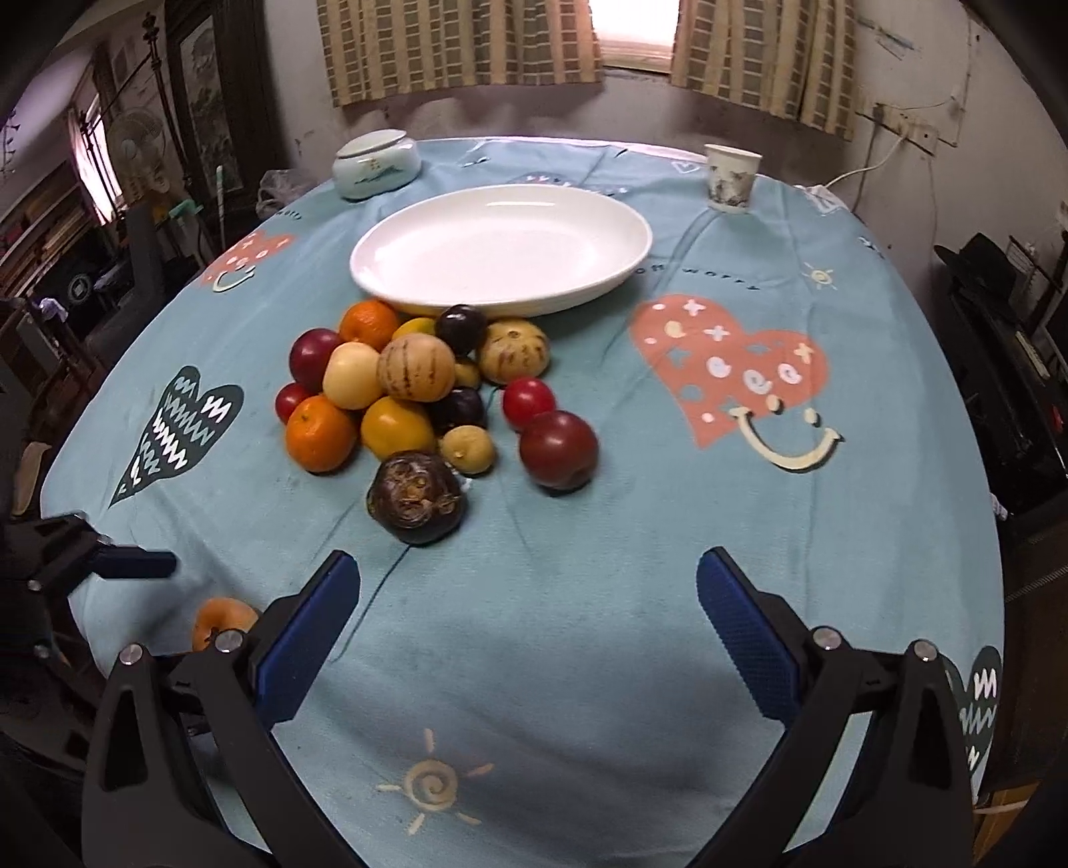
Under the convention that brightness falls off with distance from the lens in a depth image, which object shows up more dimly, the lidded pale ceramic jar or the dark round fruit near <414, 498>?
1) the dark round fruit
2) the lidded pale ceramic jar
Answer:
2
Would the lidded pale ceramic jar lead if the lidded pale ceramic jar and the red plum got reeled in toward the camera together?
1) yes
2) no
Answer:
2
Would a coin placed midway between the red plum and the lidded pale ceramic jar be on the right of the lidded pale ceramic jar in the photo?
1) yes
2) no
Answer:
1
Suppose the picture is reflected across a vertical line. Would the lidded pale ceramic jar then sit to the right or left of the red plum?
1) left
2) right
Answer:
2
